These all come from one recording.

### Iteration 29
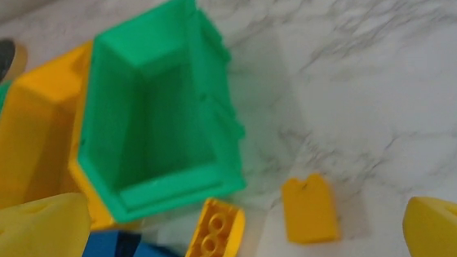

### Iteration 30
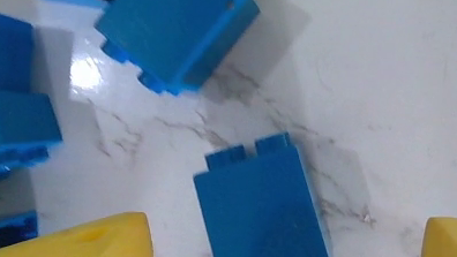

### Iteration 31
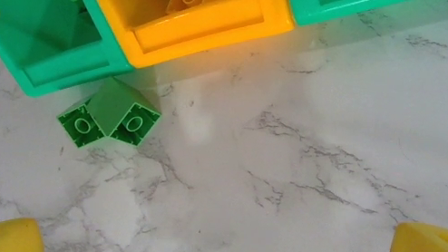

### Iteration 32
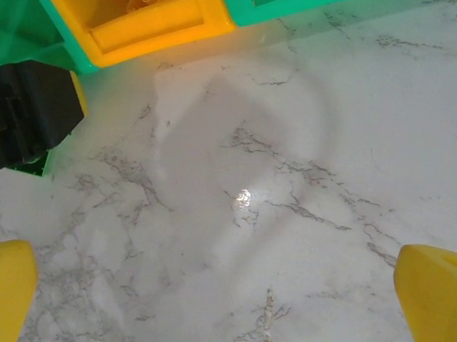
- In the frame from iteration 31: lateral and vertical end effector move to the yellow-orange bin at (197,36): 0.014 m left; 0.014 m up.

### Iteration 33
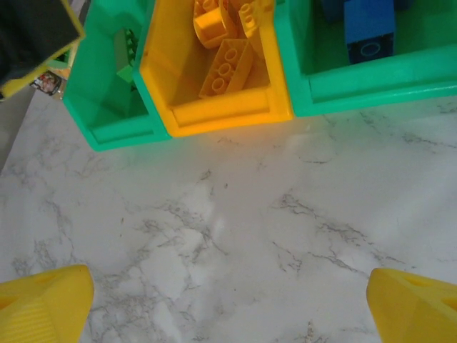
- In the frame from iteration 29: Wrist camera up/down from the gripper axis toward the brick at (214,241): Down.
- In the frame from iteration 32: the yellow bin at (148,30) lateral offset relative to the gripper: 0.044 m left.
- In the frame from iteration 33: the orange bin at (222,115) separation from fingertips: 0.164 m.
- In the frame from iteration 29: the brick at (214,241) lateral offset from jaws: 0.025 m left.
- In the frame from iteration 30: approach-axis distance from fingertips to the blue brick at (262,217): 0.029 m.
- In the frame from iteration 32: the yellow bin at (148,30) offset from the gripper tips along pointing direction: 0.167 m.
